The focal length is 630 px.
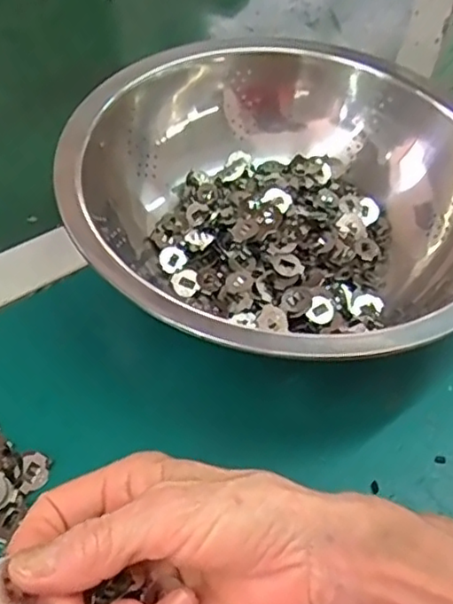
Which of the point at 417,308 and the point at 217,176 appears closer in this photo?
the point at 417,308

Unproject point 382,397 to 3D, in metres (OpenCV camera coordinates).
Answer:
(0.086, 0.053, 0.350)

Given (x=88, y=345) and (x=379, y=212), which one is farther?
(x=379, y=212)

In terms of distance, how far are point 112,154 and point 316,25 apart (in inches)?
13.72

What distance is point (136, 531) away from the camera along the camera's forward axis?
22.0cm

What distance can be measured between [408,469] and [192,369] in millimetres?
124

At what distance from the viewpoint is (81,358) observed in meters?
0.353

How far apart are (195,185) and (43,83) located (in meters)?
0.191

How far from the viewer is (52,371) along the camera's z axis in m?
0.350

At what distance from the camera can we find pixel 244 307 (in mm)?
375

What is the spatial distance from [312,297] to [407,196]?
96 mm

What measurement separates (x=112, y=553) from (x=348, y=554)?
87 millimetres

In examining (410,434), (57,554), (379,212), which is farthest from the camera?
(379,212)

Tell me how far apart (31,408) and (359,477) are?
0.582 ft

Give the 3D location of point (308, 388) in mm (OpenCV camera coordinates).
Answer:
(45, 47, 346)

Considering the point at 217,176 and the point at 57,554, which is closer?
the point at 57,554

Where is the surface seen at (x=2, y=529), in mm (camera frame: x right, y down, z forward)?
(-103, 104, 286)

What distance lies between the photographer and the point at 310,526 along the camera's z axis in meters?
0.230

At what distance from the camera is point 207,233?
16.26 inches

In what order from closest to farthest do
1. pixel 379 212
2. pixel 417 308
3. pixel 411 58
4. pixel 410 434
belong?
pixel 410 434 < pixel 417 308 < pixel 379 212 < pixel 411 58

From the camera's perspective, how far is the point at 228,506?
224 mm

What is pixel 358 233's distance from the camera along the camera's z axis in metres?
0.420

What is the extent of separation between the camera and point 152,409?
1.111ft
